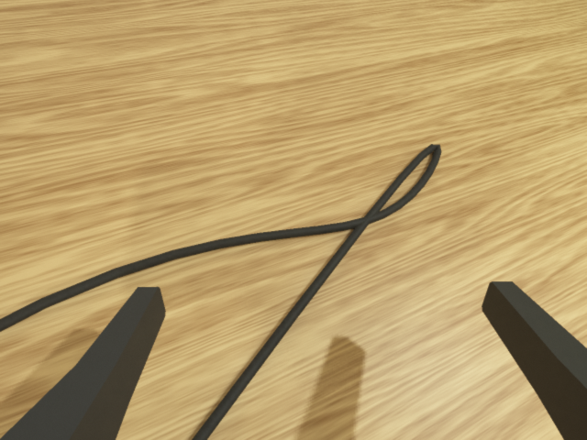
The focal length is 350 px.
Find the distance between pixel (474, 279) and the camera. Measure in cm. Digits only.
18.0

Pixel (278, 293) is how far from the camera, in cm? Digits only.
16.1

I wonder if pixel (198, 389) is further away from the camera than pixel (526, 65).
Nope

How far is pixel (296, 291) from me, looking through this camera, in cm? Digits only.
16.3

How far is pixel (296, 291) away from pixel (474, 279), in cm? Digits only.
9.4

